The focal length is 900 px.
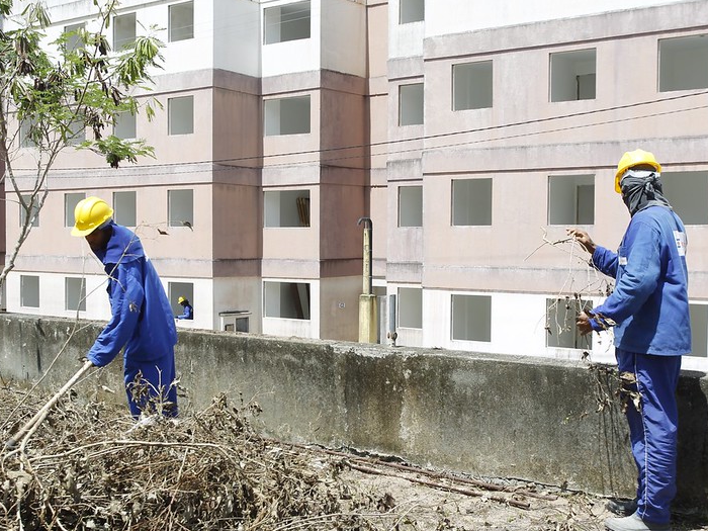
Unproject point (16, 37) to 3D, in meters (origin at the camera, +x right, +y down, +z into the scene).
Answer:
(-3.53, -2.38, 9.40)

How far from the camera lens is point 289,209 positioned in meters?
28.1

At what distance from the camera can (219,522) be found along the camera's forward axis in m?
4.27

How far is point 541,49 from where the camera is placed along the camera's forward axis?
2004 centimetres

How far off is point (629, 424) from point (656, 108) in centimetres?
1538

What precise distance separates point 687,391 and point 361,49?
23441mm

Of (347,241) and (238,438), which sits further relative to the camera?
(347,241)

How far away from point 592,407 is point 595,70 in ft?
56.4

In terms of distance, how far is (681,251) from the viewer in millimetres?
4675

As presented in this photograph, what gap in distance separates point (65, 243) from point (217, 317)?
20.3ft

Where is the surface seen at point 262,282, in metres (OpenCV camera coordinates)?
(-2.75, 0.52, 27.08)

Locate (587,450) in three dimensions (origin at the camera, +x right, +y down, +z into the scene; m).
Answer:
(1.40, 1.11, 5.44)

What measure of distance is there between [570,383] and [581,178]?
16135mm

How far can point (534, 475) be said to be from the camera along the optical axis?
222 inches

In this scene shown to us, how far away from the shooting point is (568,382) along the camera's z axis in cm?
550

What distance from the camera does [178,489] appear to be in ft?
13.7

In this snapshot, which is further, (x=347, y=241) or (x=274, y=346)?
(x=347, y=241)

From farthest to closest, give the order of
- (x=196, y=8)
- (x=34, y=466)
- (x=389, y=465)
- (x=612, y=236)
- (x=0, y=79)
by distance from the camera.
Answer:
1. (x=196, y=8)
2. (x=612, y=236)
3. (x=0, y=79)
4. (x=389, y=465)
5. (x=34, y=466)

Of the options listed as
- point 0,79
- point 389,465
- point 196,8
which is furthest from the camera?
point 196,8

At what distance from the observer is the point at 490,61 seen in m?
20.8

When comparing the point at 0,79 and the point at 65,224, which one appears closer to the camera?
the point at 0,79

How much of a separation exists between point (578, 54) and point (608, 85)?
1.24 meters

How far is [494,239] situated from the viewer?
2082cm
